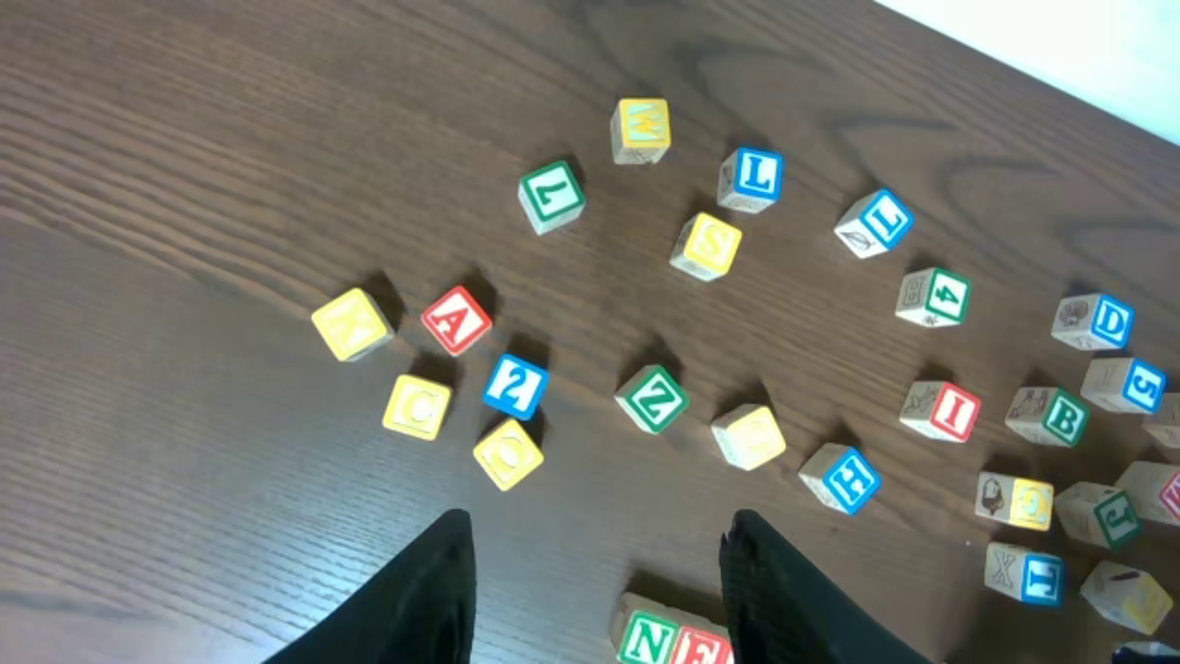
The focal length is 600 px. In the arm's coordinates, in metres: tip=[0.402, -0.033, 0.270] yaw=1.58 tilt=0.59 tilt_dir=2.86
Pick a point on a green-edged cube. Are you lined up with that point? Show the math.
Green-edged cube: at (550, 192)
Spot straight below the gripper: (508, 435)
Error right in the picture ~ 0.020 m
Error up in the picture ~ 0.141 m
Picture right, in the arm's axes = (cos(yaw), sin(yaw)) = (cos(1.58), sin(1.58)) = (-0.009, 1.000)
Picture up, in the arm's axes = (-sin(yaw), cos(yaw)) = (-1.000, -0.009)
Move = error right * picture right + error up * picture up = 0.020 * (-0.009, 1.000) + 0.141 * (-1.000, -0.009) = (-0.141, 0.019) m
New position = tip + move = (0.402, -0.033) + (-0.141, 0.019) = (0.261, -0.014) m
Length of the move = sqrt((-0.141)**2 + 0.019**2) = 0.142 m
Lined up (within 0.02 m)? 0.142 >= 0.02, so no
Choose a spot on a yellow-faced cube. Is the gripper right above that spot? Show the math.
Yellow-faced cube: at (351, 321)
Spot straight below the gripper: (508, 435)
Error right in the picture ~ -0.086 m
Error up in the picture ~ 0.062 m
Picture right, in the arm's axes = (cos(yaw), sin(yaw)) = (cos(1.58), sin(1.58)) = (-0.009, 1.000)
Picture up, in the arm's axes = (-sin(yaw), cos(yaw)) = (-1.000, -0.009)
Move = error right * picture right + error up * picture up = -0.086 * (-0.009, 1.000) + 0.062 * (-1.000, -0.009) = (-0.061, -0.087) m
New position = tip + move = (0.402, -0.033) + (-0.061, -0.087) = (0.341, -0.120) m
Length of the move = sqrt((-0.061)**2 + (-0.087)**2) = 0.106 m
Lined up (within 0.02 m)? 0.106 >= 0.02, so no
